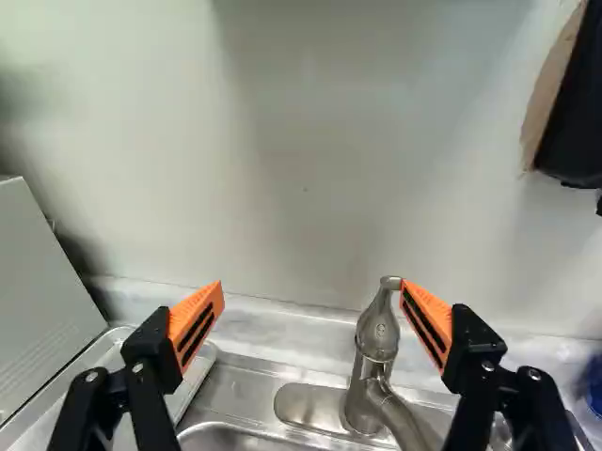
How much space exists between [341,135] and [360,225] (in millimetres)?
116

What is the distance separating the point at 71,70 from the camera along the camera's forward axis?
10.91 inches

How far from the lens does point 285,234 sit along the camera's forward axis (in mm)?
334

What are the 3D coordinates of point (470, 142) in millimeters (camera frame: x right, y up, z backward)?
(173, 100, -240)

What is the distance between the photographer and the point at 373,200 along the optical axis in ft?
0.943

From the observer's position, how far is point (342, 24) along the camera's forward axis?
21.3 cm

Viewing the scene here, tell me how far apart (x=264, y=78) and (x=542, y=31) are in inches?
10.52

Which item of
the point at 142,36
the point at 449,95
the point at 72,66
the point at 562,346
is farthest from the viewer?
the point at 562,346

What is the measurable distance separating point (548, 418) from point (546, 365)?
1.225ft

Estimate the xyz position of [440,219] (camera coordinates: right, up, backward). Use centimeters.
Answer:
(16.5, 1.9, -28.3)

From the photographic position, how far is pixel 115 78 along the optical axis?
0.273 meters

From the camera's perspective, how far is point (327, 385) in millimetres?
360

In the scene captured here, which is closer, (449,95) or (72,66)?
(449,95)

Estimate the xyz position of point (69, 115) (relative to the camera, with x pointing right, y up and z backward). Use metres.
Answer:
(-0.344, 0.171, -0.307)

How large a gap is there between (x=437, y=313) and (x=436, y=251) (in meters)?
0.198

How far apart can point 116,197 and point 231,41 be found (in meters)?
0.301

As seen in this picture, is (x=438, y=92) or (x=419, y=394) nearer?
(x=438, y=92)

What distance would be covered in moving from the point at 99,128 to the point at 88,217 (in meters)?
0.174

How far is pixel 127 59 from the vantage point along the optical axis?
260mm

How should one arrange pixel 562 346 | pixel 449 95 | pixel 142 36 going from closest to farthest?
pixel 449 95 < pixel 142 36 < pixel 562 346

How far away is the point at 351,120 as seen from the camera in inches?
9.88

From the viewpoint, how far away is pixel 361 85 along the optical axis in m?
0.234

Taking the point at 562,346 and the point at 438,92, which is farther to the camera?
the point at 562,346
